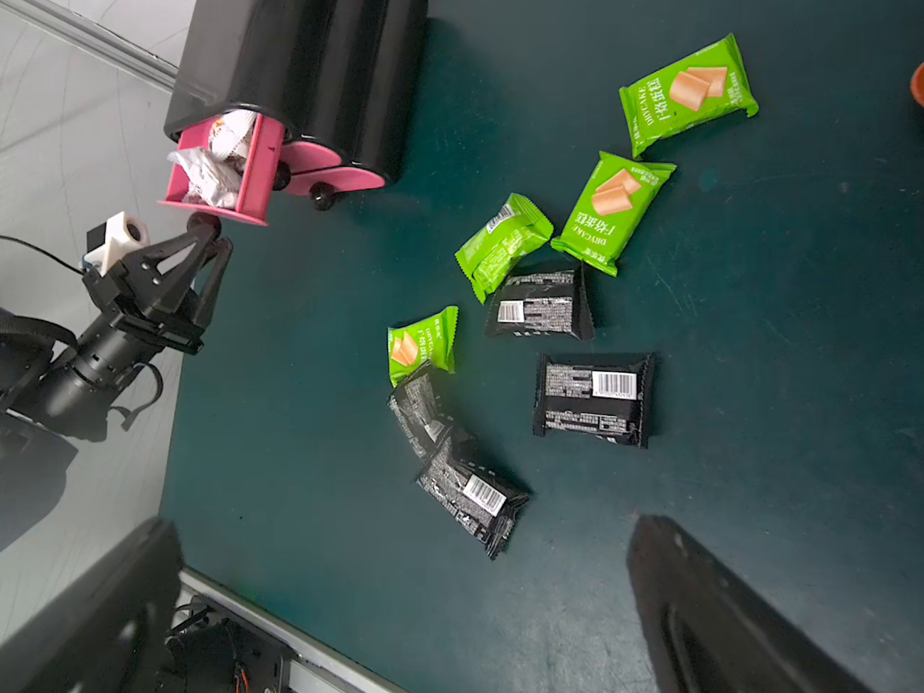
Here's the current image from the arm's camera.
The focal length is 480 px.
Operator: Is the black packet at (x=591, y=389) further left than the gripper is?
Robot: No.
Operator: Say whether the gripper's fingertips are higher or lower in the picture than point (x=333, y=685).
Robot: Higher.
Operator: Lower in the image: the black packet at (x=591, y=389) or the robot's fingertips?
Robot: The robot's fingertips.
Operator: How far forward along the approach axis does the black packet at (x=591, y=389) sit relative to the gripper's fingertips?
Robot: About 19.1 centimeters.
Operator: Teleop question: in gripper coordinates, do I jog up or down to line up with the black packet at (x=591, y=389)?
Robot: Down.
